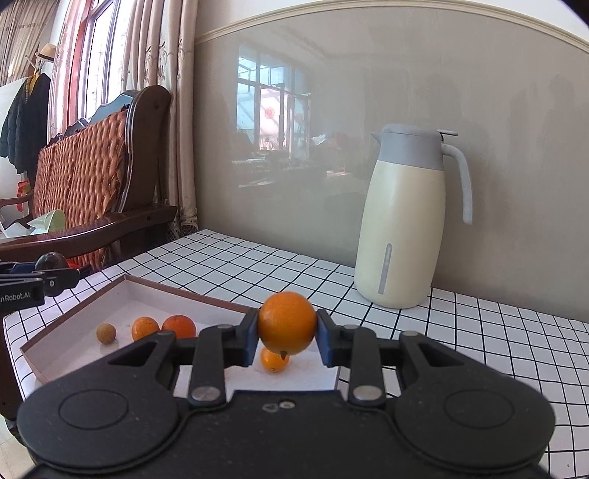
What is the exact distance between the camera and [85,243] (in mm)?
467

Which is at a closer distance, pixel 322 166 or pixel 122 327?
pixel 122 327

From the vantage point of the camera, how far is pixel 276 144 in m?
0.579

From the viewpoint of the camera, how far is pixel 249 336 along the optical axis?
9.9cm

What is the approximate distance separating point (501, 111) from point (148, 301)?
65.9 cm

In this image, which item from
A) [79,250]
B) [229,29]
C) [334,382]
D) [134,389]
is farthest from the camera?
[229,29]

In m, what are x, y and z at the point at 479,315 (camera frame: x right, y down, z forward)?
(0.321, 0.109, 0.364)

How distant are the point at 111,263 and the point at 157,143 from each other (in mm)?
341

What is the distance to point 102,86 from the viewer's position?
3.511ft

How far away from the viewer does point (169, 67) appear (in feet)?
1.901

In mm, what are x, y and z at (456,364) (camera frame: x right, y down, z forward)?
(51, 34, 65)

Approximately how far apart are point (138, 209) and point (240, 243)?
27.9 cm

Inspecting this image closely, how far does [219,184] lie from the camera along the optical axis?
69.5 centimetres

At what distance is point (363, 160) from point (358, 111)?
3.82 inches

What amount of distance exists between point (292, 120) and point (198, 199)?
36.1cm

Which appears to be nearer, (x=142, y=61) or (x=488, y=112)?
(x=488, y=112)

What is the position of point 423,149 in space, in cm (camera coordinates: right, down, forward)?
(18.4, -13.5, 31.7)

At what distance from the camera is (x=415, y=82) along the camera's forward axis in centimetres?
38.9

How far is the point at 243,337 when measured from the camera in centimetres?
9.4

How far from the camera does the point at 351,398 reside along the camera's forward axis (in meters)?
0.055

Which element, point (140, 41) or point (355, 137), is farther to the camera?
point (140, 41)

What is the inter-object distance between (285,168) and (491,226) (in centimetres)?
44.0

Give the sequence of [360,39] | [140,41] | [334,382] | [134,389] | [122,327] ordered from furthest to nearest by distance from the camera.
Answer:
[140,41] → [360,39] → [122,327] → [334,382] → [134,389]
